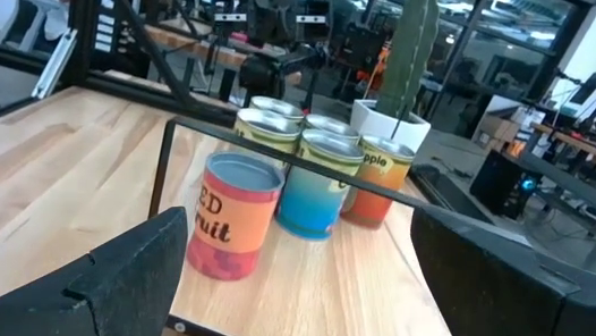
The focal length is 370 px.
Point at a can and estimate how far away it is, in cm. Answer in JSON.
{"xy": [243, 183], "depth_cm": 26.2}
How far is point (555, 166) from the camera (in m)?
3.436
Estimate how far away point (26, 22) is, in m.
1.875
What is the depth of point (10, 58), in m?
0.699
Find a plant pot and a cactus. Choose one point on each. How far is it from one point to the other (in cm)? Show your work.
Plant pot: pixel (371, 122), depth ≈ 63.0 cm
Cactus: pixel (416, 31), depth ≈ 60.1 cm
Offset in the image plane ≈ 16.0 cm
Depth offset = 63.0 − 60.1 = 2.9 cm
Distance = √(offset in the image plane² + depth offset²) = √(16.0² + 2.9²) = 16.3 cm
